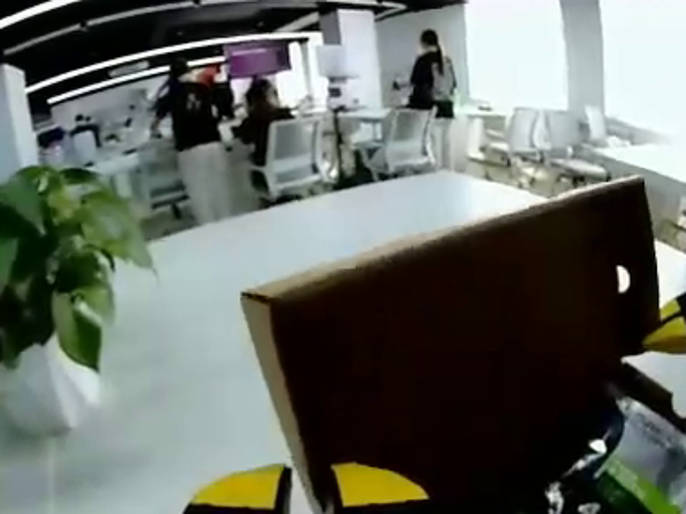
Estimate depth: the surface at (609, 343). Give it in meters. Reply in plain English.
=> It's about 0.25 m away.
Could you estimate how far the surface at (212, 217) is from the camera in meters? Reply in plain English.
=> It's about 2.77 m away.
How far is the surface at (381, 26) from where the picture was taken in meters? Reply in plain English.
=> 6.14 m.
